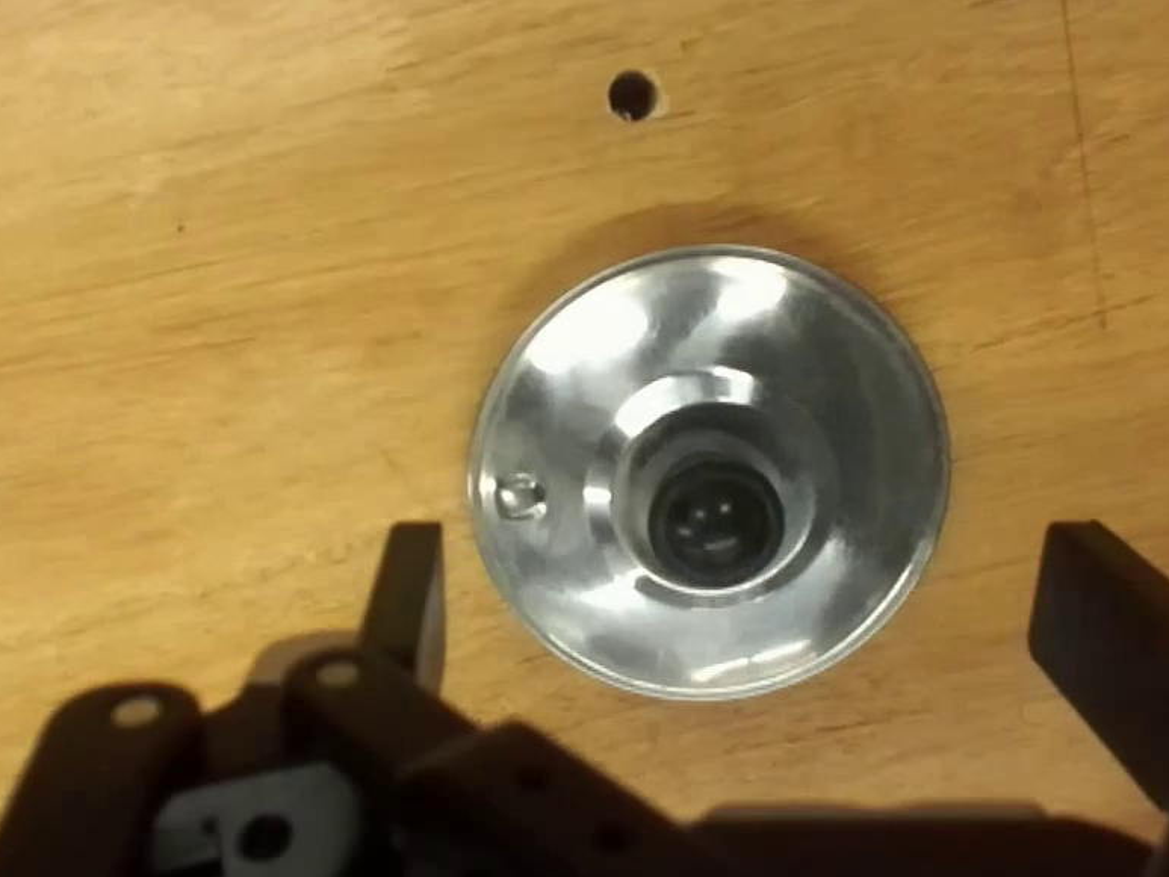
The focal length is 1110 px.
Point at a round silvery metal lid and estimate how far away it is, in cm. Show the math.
Location: (710, 477)
Endpoints: (469, 471), (947, 471)
Size in the image = 947 - 469 = 478 px
Real size ≈ 9.5 cm
Depth = focal length · real size / size in the image = 1110 · 9.5 / 478 = 22.1 cm
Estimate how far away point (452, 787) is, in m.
0.089
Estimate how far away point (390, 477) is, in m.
0.232
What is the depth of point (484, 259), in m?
0.220
